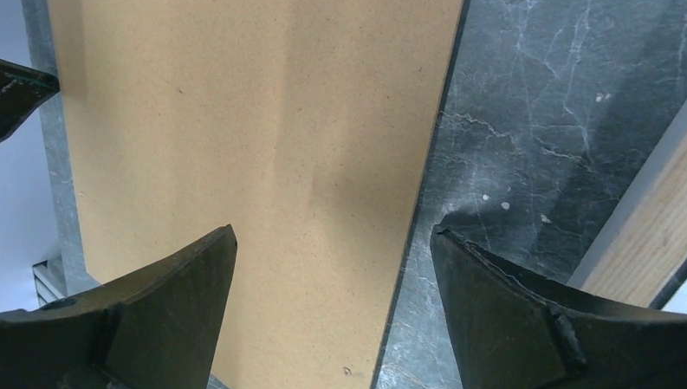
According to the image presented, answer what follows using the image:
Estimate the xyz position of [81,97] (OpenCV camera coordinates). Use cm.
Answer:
(-20.5, -7.6, 28.5)

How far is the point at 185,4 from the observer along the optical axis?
197 millimetres

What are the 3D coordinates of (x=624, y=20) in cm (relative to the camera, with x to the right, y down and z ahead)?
(7.9, -4.9, 10.6)

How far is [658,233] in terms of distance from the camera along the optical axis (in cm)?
9.9

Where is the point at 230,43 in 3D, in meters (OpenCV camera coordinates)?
(-0.057, -0.076, 0.187)

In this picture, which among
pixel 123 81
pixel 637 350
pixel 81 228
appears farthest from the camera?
pixel 81 228

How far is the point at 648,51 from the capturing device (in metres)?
0.10

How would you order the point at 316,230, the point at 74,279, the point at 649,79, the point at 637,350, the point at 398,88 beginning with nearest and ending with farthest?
the point at 637,350
the point at 649,79
the point at 398,88
the point at 316,230
the point at 74,279

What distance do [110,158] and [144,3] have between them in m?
0.13

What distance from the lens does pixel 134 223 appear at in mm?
291

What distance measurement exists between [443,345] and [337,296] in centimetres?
5.7

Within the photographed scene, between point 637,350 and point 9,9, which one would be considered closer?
point 637,350

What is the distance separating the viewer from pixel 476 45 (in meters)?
0.13

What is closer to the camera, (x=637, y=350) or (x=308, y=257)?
(x=637, y=350)

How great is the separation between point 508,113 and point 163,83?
0.645 feet

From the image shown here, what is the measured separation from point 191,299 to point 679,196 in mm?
129

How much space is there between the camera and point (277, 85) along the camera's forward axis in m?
0.18

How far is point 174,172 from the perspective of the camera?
243mm

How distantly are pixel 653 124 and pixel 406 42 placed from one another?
0.08 metres

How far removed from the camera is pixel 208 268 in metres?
0.12

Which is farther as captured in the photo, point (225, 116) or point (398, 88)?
point (225, 116)

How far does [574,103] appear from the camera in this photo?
11.7cm

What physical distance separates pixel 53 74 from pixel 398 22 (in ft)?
1.01
